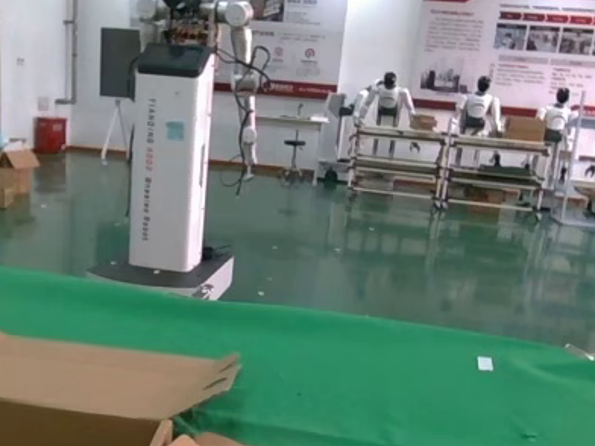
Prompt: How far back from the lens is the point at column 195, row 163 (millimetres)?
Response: Roughly 2505 mm.

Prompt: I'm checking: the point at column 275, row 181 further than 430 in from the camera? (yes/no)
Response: No.

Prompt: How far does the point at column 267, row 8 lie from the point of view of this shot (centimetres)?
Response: Roughly 646.3 cm.

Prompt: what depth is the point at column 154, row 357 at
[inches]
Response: Roughly 25.2 in.

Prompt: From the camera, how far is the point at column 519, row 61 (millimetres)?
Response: Roughly 6305 mm.

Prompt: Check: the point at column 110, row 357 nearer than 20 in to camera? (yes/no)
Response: No.

